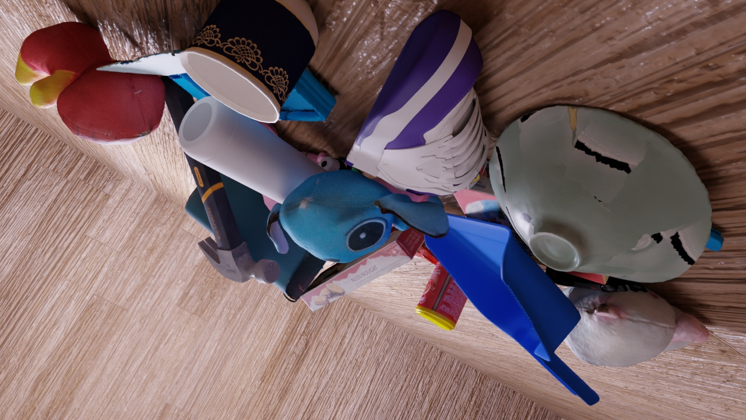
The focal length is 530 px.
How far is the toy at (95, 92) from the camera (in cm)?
69.2
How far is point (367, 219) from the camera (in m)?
0.54
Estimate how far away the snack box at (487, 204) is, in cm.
54.5
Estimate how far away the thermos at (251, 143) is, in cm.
62.9
